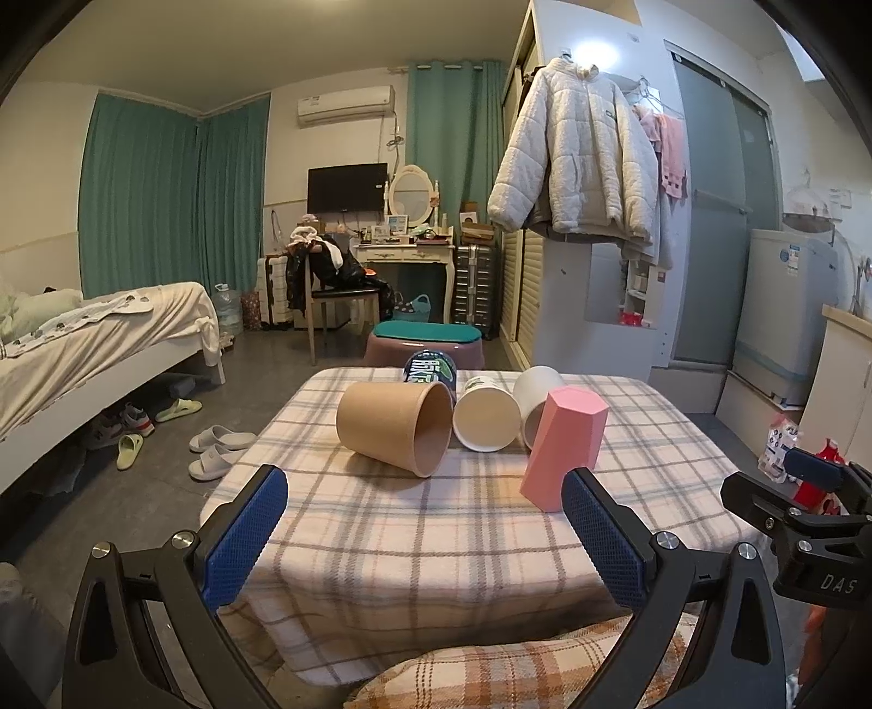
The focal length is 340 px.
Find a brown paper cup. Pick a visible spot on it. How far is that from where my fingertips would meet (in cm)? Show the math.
Where the fingertips would meet: pixel (422, 461), depth ≈ 13.1 cm
Brown paper cup: pixel (397, 426), depth ≈ 27.5 cm
Forward = object depth - fingertip depth = 27.5 - 13.1 = 14.4 cm
Right of the fingertips ≈ -2.2 cm
Down from the fingertips ≈ 0.9 cm
Distance = √(forward² + right² + down²) = √(14.4² + (-2.2)² + 0.9²) = 14.6 cm
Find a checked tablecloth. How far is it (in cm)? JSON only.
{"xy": [436, 524], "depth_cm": 24.9}
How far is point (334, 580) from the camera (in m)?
0.197
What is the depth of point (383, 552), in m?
0.220
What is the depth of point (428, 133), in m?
2.325
